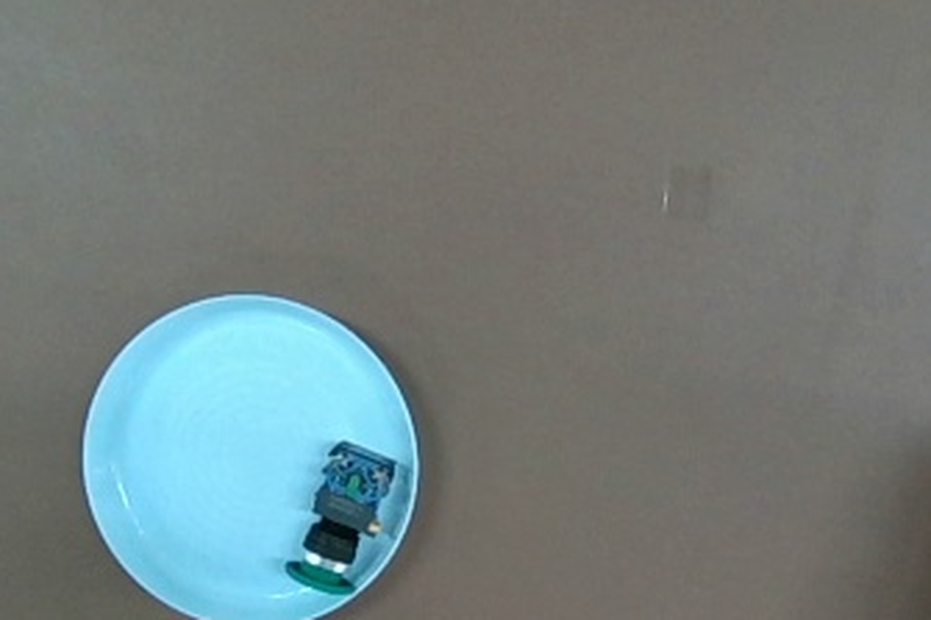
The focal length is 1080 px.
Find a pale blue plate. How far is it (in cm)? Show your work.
Position in the image: (198, 435)
Opposite edges: (130, 341), (372, 583)
Size in pixels = sqrt((372 - 130)^2 + (583 - 341)^2) = 342 px
Actual size: about 18.7 cm
Depth = focal length * actual size / size in pixels = 1080 * 18.7 / 342 = 59.1 cm
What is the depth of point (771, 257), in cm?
58.7
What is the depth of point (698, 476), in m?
0.601
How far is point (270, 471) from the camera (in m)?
0.605
